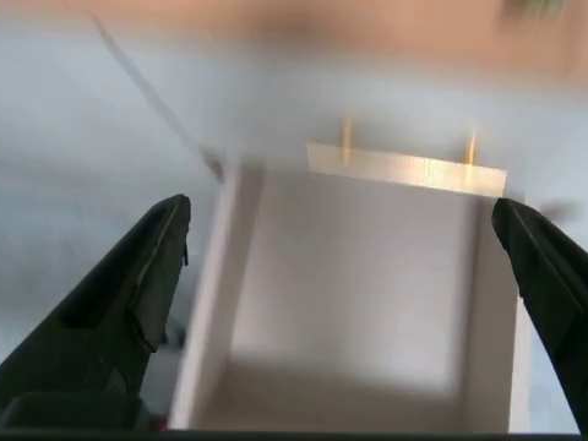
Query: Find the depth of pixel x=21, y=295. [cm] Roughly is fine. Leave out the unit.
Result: 102
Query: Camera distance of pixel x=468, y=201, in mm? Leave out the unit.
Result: 592
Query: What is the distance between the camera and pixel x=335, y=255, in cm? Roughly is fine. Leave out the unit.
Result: 60
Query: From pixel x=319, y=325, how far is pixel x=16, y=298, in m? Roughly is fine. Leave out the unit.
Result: 0.84
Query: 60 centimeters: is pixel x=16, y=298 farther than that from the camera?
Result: Yep.
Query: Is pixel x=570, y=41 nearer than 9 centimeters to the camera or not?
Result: Nope.
